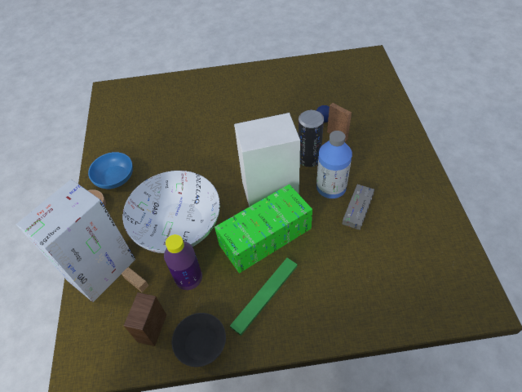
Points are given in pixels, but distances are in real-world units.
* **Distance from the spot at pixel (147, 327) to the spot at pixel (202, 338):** 4.1 inches
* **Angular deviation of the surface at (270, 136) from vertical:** 90 deg
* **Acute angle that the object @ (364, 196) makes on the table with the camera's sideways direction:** 66 deg
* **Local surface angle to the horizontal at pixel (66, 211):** 0 deg
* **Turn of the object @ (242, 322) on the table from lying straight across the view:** 52 deg
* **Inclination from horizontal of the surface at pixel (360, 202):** 0 deg
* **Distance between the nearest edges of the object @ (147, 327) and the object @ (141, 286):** 1.7 inches
